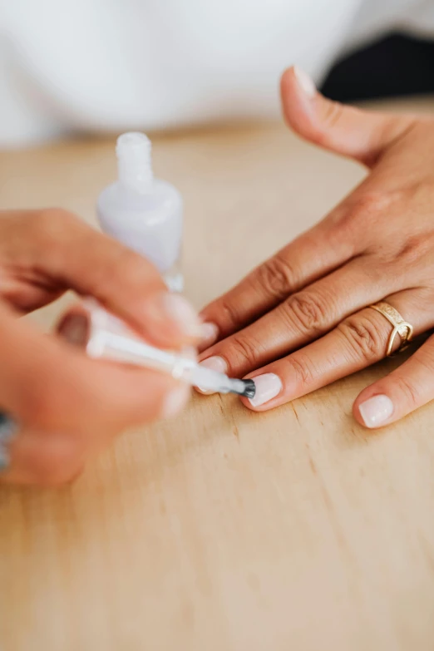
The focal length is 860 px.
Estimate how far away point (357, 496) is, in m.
0.265
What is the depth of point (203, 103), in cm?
44.3
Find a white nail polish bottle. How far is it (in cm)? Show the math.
Location: (144, 209)
Opposite edges: (119, 136), (172, 289)
Apparent size = sqrt((172 - 119)^2 + (289 - 136)^2) = 162 px
Physical size ≈ 5.9 cm
Distance = focal length * physical size / apparent size = 860 * 5.9 / 162 = 31.3 cm
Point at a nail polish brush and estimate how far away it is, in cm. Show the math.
Location: (140, 352)
Opposite edges: (61, 318), (253, 397)
Apparent size = sqrt((253 - 61)^2 + (397 - 318)^2) = 208 px
Physical size ≈ 5.8 cm
Distance = focal length * physical size / apparent size = 860 * 5.8 / 208 = 24.0 cm
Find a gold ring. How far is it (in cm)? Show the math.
Location: (397, 325)
Opposite edges: (383, 301), (405, 348)
Apparent size = sqrt((405 - 383)^2 + (348 - 301)^2) = 52 px
Physical size ≈ 1.9 cm
Distance = focal length * physical size / apparent size = 860 * 1.9 / 52 = 31.4 cm
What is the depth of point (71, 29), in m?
0.392
